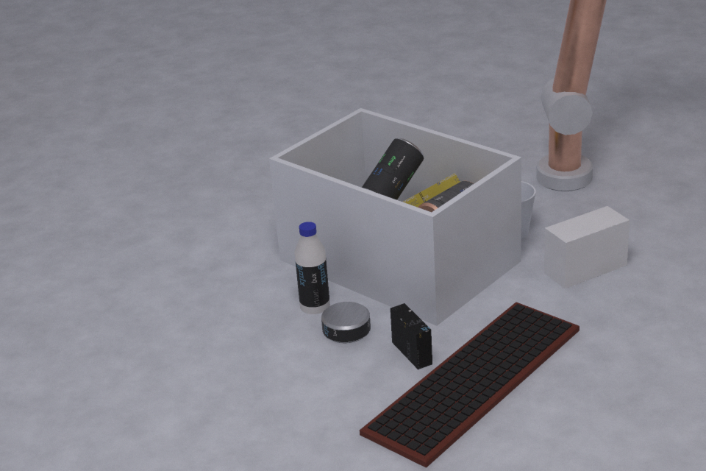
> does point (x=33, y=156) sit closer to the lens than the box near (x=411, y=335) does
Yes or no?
No
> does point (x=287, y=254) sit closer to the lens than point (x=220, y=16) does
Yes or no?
Yes
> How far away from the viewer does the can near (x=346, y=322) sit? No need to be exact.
2.2 m
